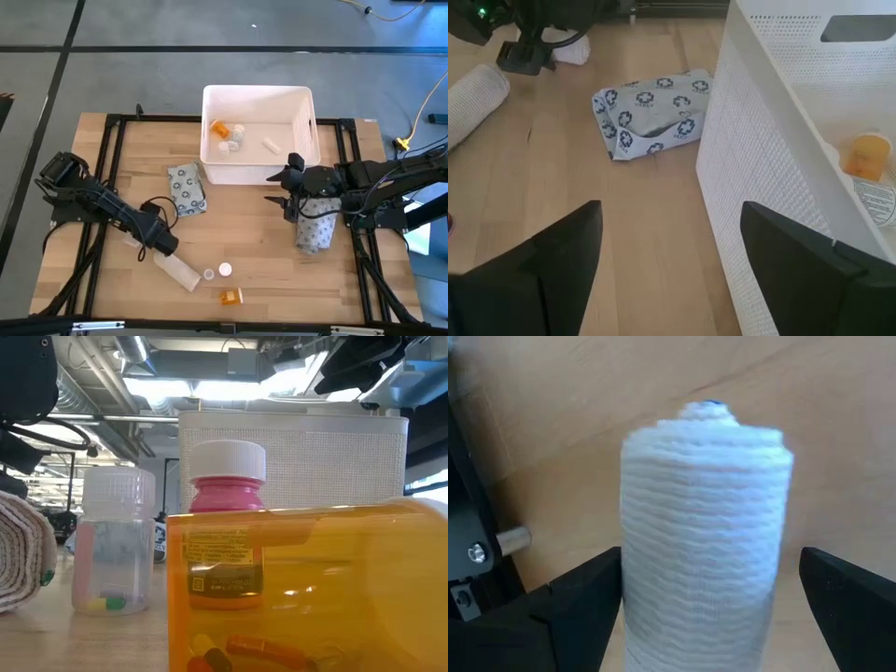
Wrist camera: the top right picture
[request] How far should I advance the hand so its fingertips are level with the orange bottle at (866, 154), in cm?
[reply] Approx. 26.6 centimeters.
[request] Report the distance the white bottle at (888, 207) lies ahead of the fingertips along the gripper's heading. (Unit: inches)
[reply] Approx. 7.6 inches.
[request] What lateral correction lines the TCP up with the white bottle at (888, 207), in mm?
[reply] Right 257 millimeters.
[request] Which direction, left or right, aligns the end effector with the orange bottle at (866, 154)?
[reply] Right.
